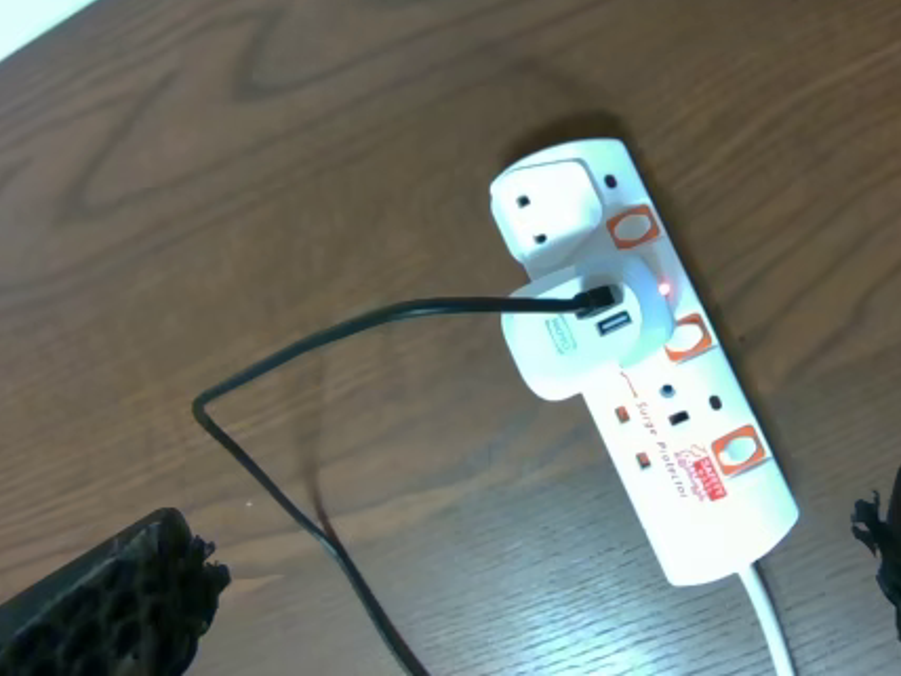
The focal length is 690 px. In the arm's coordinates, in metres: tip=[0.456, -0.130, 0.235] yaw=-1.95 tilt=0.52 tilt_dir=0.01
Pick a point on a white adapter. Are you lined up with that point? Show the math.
White adapter: pixel (632, 356)
Spot straight below the gripper: (622, 397)
Offset right in the image: about 0.006 m
Offset up in the image: about 0.020 m
Image right, in the arm's axes = (cos(yaw), sin(yaw)) = (cos(-1.95), sin(-1.95)) = (-0.370, -0.929)
Image up, in the arm's axes = (-sin(yaw), cos(yaw)) = (0.929, -0.370)
Move = offset right * image right + offset up * image up = 0.006 * (-0.370, -0.929) + 0.020 * (0.929, -0.370) = (0.016, -0.013) m
Target = tip + move = (0.456, -0.130) + (0.016, -0.013) = (0.472, -0.143) m
Distance to move = sqrt(0.016^2 + (-0.013)^2) = 0.021 m
Lined up (within 0.02 m)? 0.021 >= 0.02, so no
